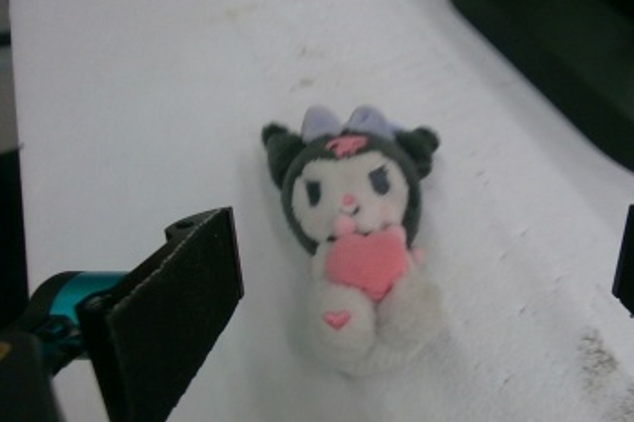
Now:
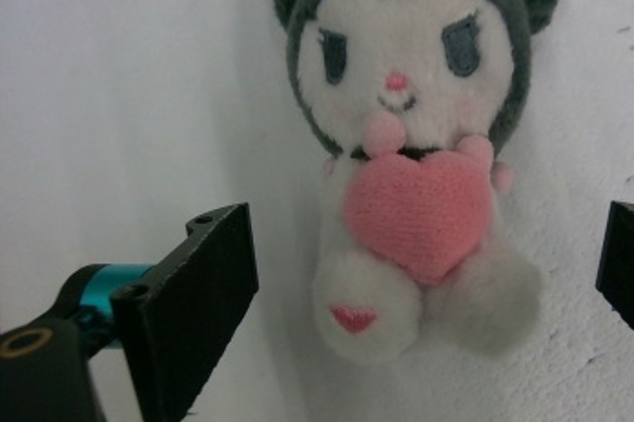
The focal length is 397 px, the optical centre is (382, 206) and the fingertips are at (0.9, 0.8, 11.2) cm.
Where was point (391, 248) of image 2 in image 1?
[355, 278]
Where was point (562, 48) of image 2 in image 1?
[446, 186]
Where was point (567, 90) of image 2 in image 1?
[454, 208]
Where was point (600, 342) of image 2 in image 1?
[509, 366]
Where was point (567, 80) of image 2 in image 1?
[453, 203]
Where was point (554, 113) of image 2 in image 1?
[449, 222]
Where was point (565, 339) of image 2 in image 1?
[485, 367]
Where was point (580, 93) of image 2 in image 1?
[462, 210]
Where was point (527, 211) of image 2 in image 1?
[443, 283]
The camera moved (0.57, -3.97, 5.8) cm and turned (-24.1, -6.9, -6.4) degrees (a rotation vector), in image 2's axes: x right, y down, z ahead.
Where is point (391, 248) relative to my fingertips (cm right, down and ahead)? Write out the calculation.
Same point in image 1: (355, 278)
Lens distortion: small
Corrected for the turn = (355, 278) rotated by (24.1, 6.9, 6.4) degrees = (405, 108)
Parallax in y = 108 - 248 = -140 px
Pixels from centre = 108 - 206 = -98 px
Depth = (focal length × move down - pixels from centre × move ahead) / parallax = (397 × (-3.97) - (-98) × 5.8) / (-140) = (-1576.09 - (-568.4)) / (-140) = -1007.69 / (-140) = 7.2 cm
Right of the camera = (x - centre x) × depth / focal length = (391 - 382) × 7.2 / 397 = 0.2 cm
Down from the camera = (y - centre y) × depth / focal length = (248 - 206) × 7.2 / 397 = 0.8 cm
Offset = (right, down, depth) - fingertips = (0.2, 0.8, 7.2) - (0.9, 0.8, 11.2) = (-0.7, 0.0, -4.0) cm
Between the fingers? maybe
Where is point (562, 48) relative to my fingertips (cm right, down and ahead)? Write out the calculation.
Same point in image 1: (446, 186)
Lens distortion: small
Corrected for the turn = (446, 186) rotated by (24.1, 6.9, 6.4) degrees = (520, 12)
Parallax in x = 520 - 562 = -42 px
Pixels from centre = 520 - 382 = 138 px
Depth = (focal length × move right - pixels from centre × move ahead) / parallax = (397 × 0.57 - 138 × 5.8) / (-42) = (226.29 - 800.4) / (-42) = -574.11 / (-42) = 13.7 cm
Right of the camera = (x - centre x) × depth / focal length = (562 - 382) × 13.7 / 397 = 6.2 cm
Down from the camera = (y - centre y) × depth / focal length = (48 - 206) × 13.7 / 397 = -5.5 cm
Offset = (right, down, depth) - fingertips = (6.2, -5.5, 13.7) - (0.9, 0.8, 11.2) = (5.3, -6.3, 2.5) cm
Between the fingers? no
